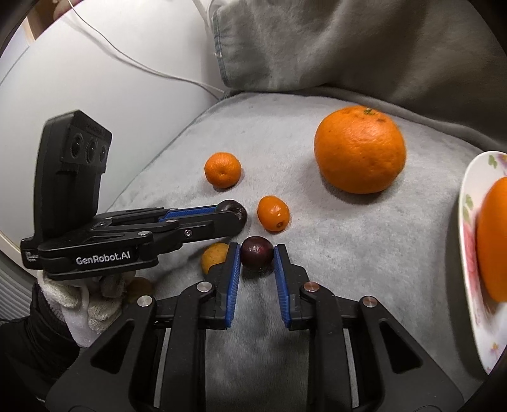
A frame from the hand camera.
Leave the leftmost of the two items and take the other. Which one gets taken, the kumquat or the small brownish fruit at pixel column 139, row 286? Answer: the kumquat
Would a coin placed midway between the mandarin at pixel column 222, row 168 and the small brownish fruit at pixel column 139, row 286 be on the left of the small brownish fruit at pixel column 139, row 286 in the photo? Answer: no
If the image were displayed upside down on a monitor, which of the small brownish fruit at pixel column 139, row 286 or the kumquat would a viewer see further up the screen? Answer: the small brownish fruit
